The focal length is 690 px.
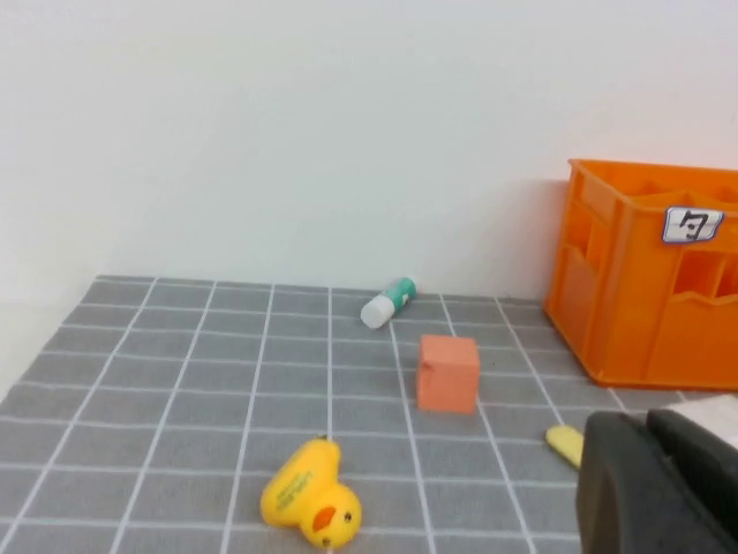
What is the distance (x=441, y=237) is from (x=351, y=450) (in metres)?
0.251

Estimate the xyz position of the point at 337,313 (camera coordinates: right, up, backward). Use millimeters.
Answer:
(-22, -22, -553)

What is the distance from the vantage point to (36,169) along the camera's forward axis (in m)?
0.558

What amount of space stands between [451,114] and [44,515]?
1.297 ft

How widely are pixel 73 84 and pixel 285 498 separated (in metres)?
0.382

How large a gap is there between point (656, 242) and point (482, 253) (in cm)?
18.1

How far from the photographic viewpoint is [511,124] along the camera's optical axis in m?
0.556

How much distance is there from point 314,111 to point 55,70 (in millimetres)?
196

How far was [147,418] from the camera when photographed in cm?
40.6

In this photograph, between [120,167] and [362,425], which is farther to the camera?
[120,167]

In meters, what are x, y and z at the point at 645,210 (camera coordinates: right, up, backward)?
(0.170, 0.046, -0.425)

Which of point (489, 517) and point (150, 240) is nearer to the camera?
point (489, 517)

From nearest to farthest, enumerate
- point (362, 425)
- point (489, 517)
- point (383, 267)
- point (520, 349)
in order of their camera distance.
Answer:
point (489, 517)
point (362, 425)
point (520, 349)
point (383, 267)

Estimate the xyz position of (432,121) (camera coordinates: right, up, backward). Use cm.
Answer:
(5.4, 13.1, -55.3)

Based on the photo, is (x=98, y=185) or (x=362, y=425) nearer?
(x=362, y=425)

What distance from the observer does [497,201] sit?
581 mm

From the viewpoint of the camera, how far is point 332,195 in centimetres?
57.4

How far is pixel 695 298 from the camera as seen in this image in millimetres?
452

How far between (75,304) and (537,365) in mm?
381

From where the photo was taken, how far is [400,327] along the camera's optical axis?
538 millimetres

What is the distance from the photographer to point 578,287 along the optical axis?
51.5 centimetres

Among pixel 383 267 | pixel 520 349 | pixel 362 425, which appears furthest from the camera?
pixel 383 267

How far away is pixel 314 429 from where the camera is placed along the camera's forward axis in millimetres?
407
